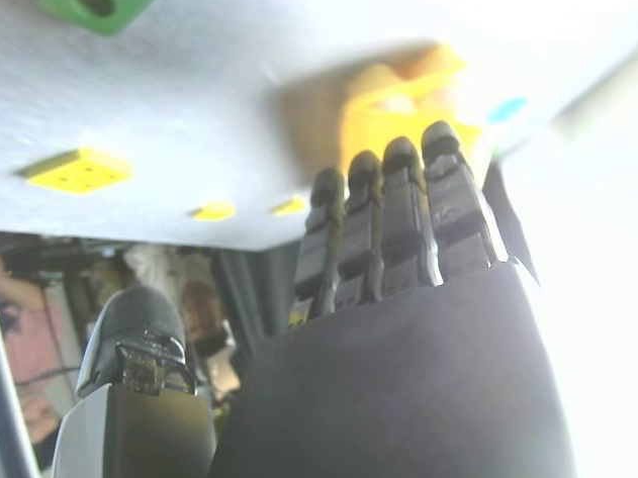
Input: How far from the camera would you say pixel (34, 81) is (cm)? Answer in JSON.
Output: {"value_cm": 14}
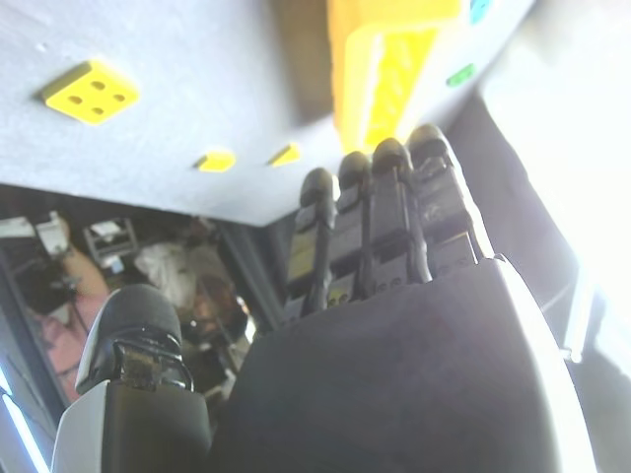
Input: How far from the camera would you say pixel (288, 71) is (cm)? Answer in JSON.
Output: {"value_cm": 29}
